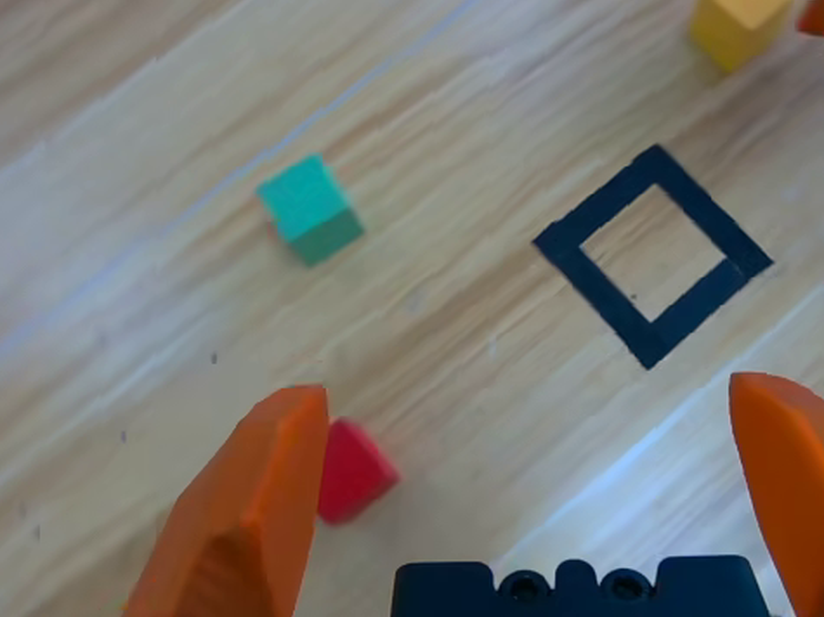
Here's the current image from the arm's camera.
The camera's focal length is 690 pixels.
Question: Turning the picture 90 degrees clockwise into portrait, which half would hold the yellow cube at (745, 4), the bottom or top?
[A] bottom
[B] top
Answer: [A]

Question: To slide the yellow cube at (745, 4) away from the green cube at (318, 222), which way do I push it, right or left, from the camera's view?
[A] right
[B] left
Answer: [A]

